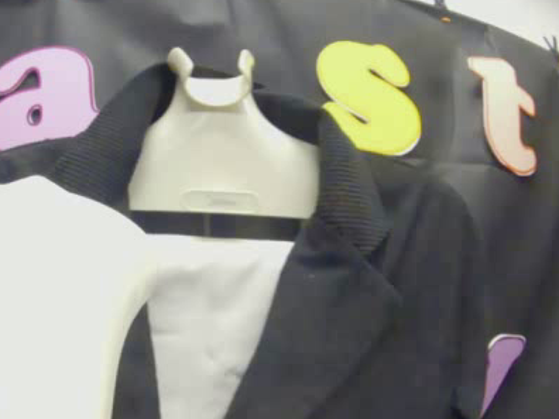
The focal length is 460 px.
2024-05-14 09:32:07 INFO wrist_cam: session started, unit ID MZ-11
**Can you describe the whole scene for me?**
A dark garment with a ribbed collar lies open against a dark backdrop, with a cream plastic piece at its neck. Colourful letters are spread across the backdrop above it. A bright white, smooth shape fills the lower left of the view.

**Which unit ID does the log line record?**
The log line records unit ID MZ-11.

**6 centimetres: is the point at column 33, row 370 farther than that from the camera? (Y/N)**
Y

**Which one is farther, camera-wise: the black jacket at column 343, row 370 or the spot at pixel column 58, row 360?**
My answer is the black jacket at column 343, row 370.

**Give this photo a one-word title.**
Jacket

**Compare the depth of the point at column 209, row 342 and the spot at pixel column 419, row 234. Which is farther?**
The spot at pixel column 419, row 234 is deeper.

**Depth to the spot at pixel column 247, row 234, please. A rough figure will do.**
25 centimetres, roughly.

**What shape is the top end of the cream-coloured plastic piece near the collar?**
A U shape with two prongs

